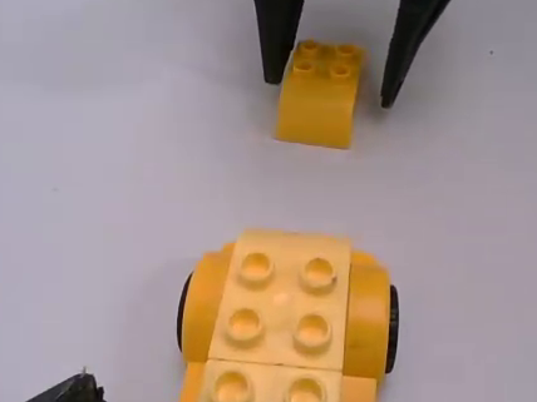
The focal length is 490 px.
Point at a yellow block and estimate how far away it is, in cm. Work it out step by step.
Pixel: (321, 79)
Edges: (283, 87), (356, 98)
Apparent size = √((356 - 283)² + (98 - 87)²) = 74 px
Actual size ≈ 3.1 cm
Depth = focal length × actual size / apparent size = 490 × 3.1 / 74 = 20.5 cm
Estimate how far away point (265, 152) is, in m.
0.21
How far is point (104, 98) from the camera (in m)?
0.23
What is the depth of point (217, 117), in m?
0.22
